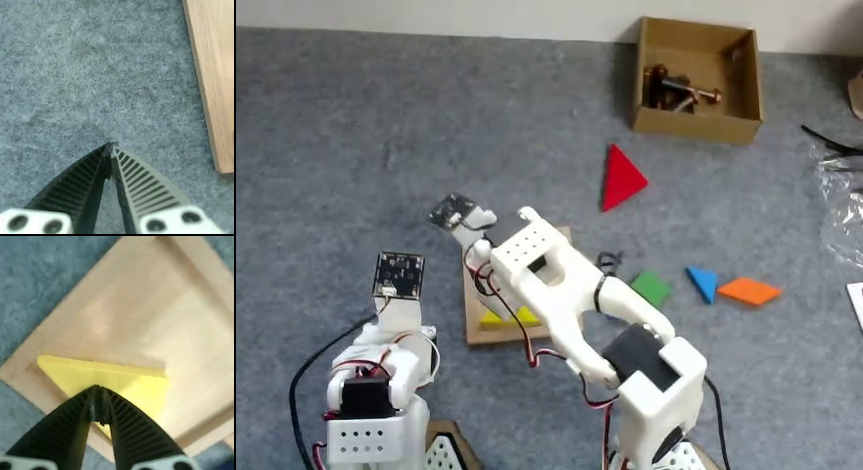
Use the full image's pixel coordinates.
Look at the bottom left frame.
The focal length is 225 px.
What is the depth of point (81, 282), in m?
0.102
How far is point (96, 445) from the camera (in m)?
0.142
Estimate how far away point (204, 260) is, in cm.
10.0
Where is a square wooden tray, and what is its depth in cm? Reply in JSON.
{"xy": [199, 325], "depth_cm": 11.7}
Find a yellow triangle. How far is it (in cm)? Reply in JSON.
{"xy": [119, 379], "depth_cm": 12.2}
